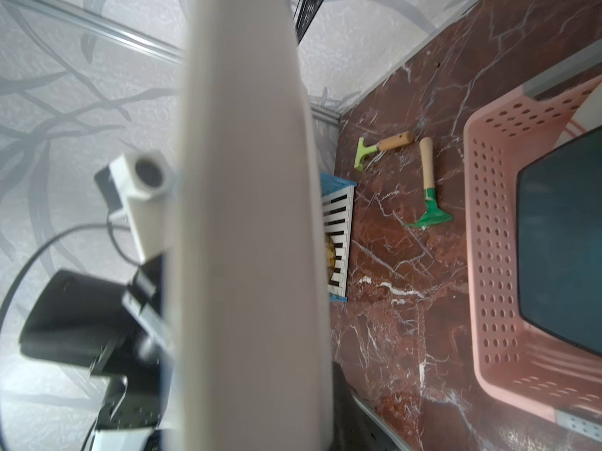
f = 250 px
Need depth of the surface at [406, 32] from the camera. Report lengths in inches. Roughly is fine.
Around 21 in.
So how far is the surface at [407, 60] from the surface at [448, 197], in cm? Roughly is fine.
Around 33 cm.
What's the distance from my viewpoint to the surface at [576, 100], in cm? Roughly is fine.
Around 25 cm.
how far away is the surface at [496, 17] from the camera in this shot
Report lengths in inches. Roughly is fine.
Around 15 in.
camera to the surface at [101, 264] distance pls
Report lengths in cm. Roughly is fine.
Around 65 cm.
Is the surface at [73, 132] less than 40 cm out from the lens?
Nope.
